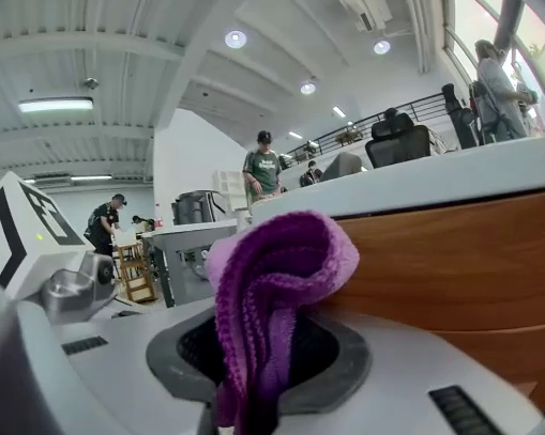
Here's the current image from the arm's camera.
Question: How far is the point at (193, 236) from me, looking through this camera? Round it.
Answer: 71 cm

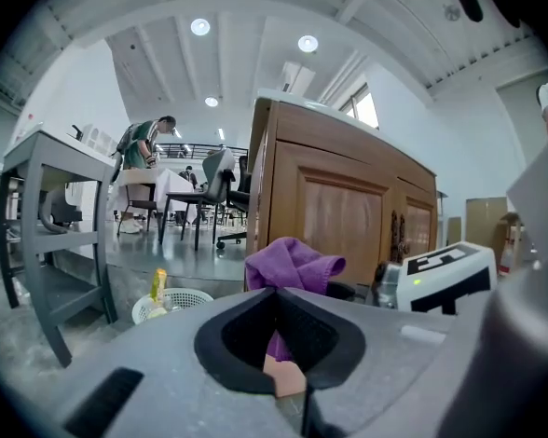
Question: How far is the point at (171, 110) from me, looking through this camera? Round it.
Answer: 375 cm

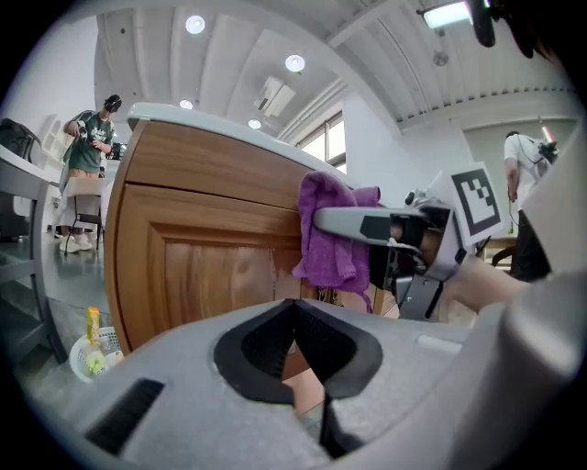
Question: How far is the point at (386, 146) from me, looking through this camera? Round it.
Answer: 208 cm

